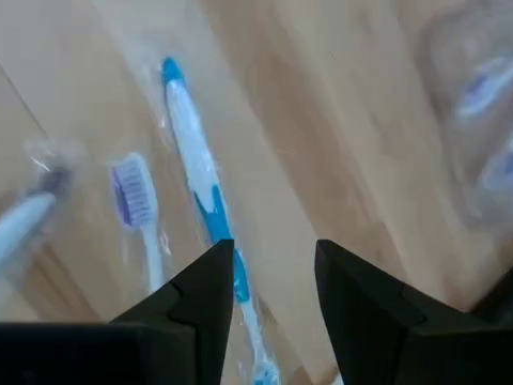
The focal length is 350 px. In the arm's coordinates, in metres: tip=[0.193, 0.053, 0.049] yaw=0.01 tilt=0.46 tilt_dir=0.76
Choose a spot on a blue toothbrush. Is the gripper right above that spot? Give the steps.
Blue toothbrush: pixel (200, 183)
Spot straight below the gripper: (222, 227)
Gap right in the image ≈ -0.011 m
Gap up in the image ≈ 0.020 m
Image right, in the arm's axes = (cos(yaw), sin(yaw)) = (cos(0.01), sin(0.01)) = (1.000, 0.010)
Image up, in the arm's axes = (-sin(yaw), cos(yaw)) = (-0.010, 1.000)
Move = gap right · image right + gap up · image up = -0.011 · (1.000, 0.010) + 0.020 · (-0.010, 1.000) = (-0.011, 0.020) m
Goal = tip + move = (0.193, 0.053) + (-0.011, 0.020) = (0.182, 0.073) m
Distance to move = √((-0.011)² + 0.020²) = 0.023 m
Lined up (within 0.02 m)? 0.023 ≥ 0.02, so no
